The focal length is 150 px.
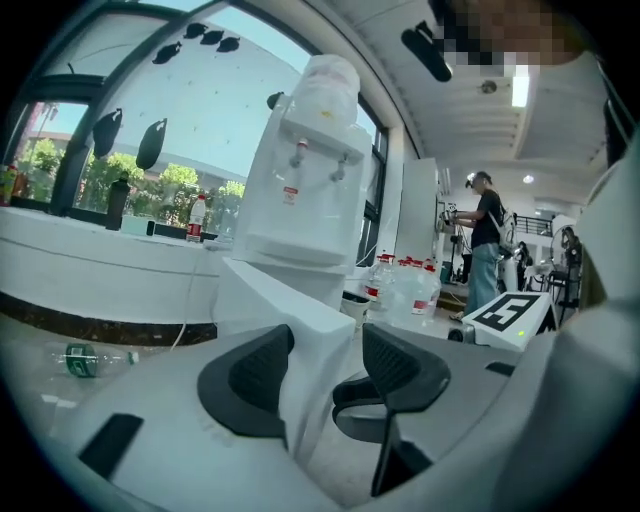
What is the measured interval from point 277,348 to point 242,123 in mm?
1174

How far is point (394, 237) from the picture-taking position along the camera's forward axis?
1.723 m

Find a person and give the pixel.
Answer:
[487,249]

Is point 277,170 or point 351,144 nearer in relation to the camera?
point 277,170

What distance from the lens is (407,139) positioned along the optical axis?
6.206ft

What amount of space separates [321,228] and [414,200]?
1.753 metres

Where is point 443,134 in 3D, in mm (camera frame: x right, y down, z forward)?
(2132, -2125, 1819)

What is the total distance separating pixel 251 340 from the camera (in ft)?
0.225

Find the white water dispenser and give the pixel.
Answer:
(310, 201)

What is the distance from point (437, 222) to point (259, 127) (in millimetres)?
2082

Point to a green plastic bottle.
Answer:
(85, 357)

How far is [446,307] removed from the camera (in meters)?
1.633

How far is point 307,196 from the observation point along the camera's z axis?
36.0 cm

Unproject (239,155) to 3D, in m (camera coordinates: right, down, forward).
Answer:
(-0.505, -0.595, 0.748)

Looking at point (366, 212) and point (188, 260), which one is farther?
point (366, 212)

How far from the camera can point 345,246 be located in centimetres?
38.5

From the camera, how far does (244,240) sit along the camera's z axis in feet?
0.930

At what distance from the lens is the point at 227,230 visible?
0.788 metres

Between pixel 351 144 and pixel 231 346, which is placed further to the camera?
pixel 351 144

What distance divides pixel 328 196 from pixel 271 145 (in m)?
0.187
